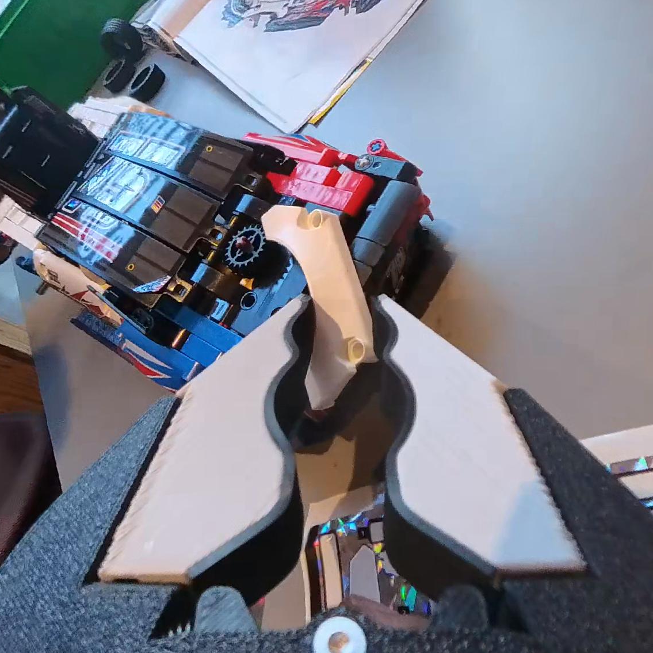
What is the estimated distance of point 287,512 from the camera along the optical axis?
0.07 meters

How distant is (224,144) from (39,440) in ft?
0.85

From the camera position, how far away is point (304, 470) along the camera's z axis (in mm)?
187

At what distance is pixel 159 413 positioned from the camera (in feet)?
0.30

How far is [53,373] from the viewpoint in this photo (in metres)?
0.35

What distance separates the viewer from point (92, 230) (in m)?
0.21

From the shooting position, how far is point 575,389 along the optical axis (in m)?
0.14

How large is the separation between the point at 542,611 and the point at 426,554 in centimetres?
1.7

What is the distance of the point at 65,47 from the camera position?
635 millimetres

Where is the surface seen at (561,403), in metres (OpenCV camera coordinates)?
(0.074, 0.024, 0.142)

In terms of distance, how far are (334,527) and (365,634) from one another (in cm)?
11.9

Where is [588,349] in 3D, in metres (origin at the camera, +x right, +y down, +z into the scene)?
(0.084, 0.008, 0.145)

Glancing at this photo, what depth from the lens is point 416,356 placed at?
0.11 metres

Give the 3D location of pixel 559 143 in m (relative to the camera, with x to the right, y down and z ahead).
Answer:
(0.095, -0.074, 0.188)

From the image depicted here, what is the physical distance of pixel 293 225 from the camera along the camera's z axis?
0.477ft

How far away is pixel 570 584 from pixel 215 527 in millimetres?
50
